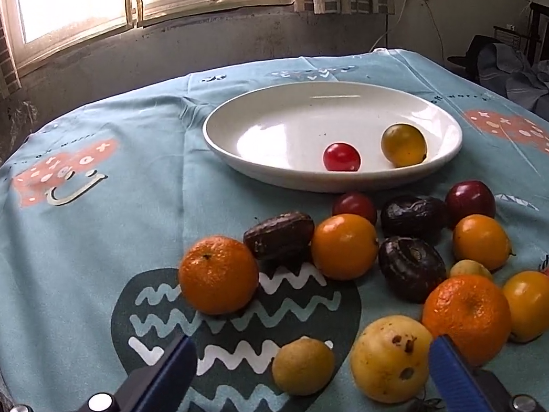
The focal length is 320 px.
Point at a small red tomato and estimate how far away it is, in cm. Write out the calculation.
Position in the image: (341, 157)
Opposite edges: (323, 157), (360, 157)
Apparent size = 360 − 323 = 37 px
Physical size ≈ 2.9 cm
Distance from the camera = focal length × physical size / apparent size = 320 × 2.9 / 37 = 25.1 cm
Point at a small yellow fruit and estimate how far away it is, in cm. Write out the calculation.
Position in the image: (302, 366)
Opposite edges: (271, 366), (335, 366)
Apparent size = 335 − 271 = 64 px
Physical size ≈ 2.8 cm
Distance from the camera = focal length × physical size / apparent size = 320 × 2.8 / 64 = 14.0 cm
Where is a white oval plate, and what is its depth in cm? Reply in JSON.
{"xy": [259, 126], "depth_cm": 33.9}
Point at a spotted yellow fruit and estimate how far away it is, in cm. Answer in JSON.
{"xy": [390, 359], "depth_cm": 12.0}
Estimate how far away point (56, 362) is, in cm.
13.6
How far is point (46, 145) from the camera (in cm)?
37.7
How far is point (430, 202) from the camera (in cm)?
19.9
